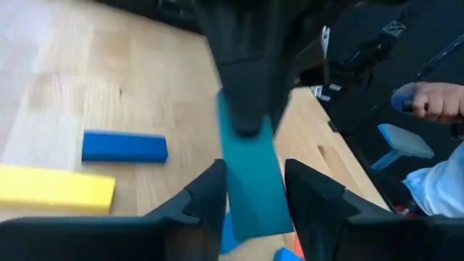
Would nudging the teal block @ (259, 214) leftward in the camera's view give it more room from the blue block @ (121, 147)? no
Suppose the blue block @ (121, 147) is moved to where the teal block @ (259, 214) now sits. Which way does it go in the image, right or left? right
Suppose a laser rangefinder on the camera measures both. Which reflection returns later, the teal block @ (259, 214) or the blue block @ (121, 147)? the blue block
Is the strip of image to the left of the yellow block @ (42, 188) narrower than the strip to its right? yes
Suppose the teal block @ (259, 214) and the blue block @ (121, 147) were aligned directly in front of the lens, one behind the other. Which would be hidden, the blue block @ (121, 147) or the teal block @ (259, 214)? the blue block
